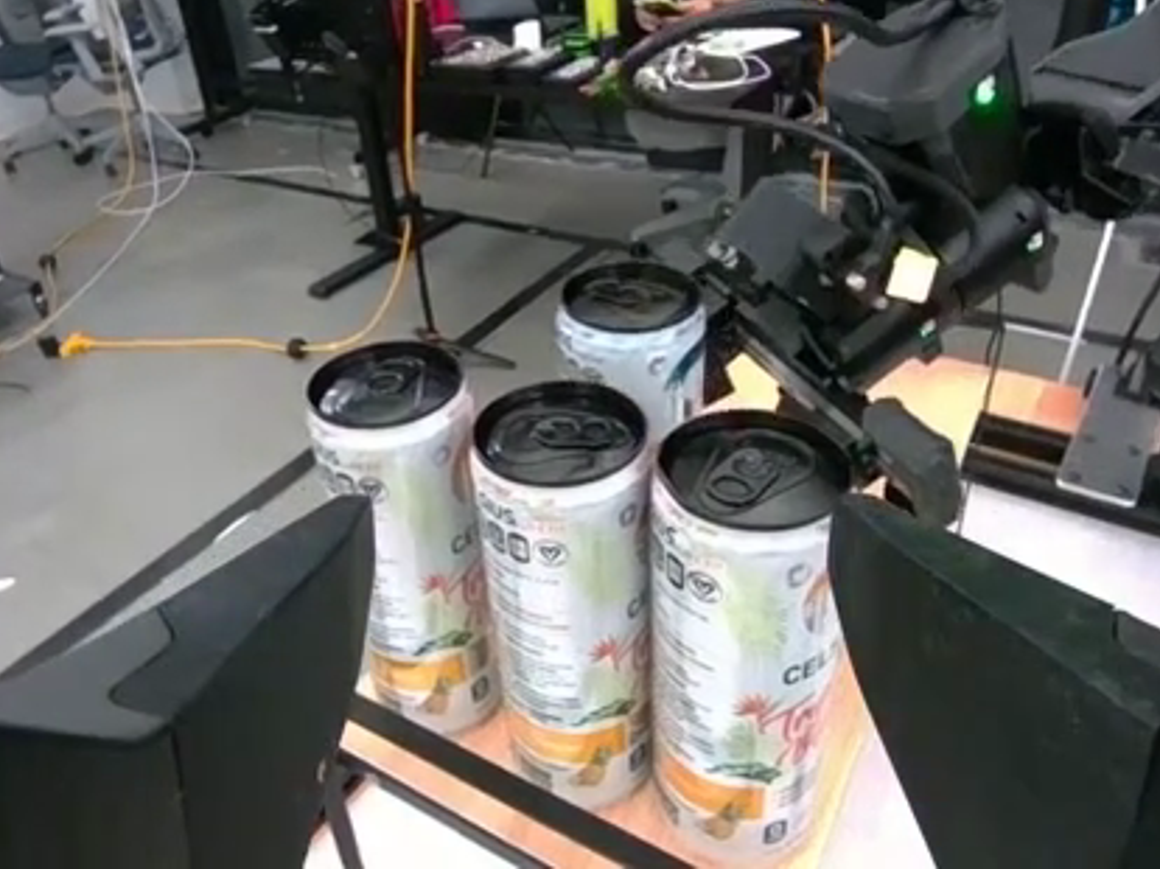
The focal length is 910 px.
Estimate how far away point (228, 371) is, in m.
2.657
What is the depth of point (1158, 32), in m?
0.394
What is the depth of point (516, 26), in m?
2.414
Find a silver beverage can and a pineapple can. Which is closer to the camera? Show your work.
Silver beverage can: at (631, 304), depth: about 35.2 cm
Pineapple can: at (749, 472), depth: about 25.3 cm
Compare the depths: 25.3 < 35.2
Closer: pineapple can
